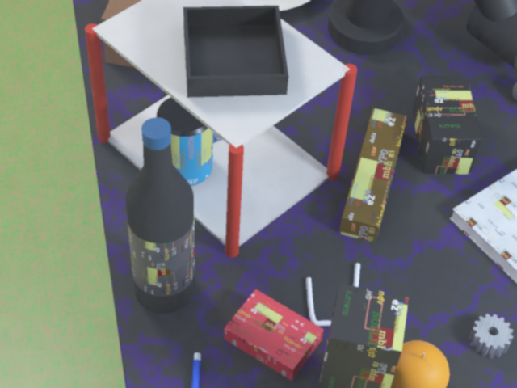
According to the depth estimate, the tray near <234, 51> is 1.23 meters from the camera.
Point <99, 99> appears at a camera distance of 1.33 meters.
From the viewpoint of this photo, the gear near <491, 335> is 1.21 meters away.
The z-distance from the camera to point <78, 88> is 2.49 meters.
